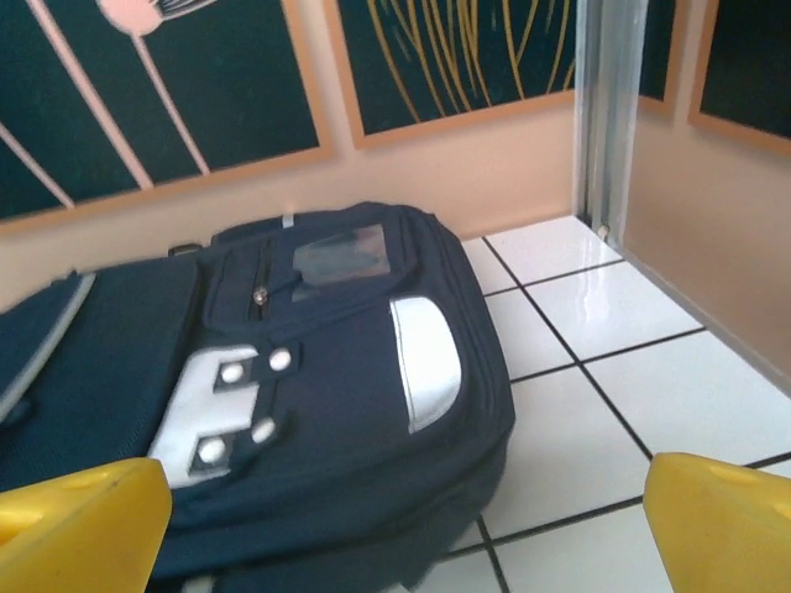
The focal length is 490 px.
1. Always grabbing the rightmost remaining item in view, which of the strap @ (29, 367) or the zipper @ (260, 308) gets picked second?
the strap
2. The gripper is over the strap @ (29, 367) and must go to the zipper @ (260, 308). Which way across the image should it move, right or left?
right
